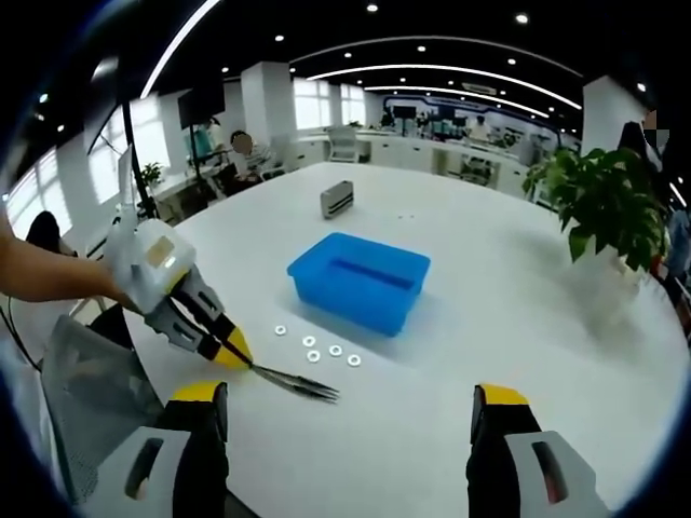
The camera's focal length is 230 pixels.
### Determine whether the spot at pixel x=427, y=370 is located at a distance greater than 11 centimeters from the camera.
yes

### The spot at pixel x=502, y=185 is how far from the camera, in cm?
roughly 193.0 centimeters

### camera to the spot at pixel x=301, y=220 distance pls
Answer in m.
roughly 0.546 meters

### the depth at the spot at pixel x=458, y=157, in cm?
roughly 336.6 centimeters

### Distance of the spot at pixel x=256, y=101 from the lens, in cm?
roughly 284.5 centimeters

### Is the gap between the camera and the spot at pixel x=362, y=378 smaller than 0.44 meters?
yes

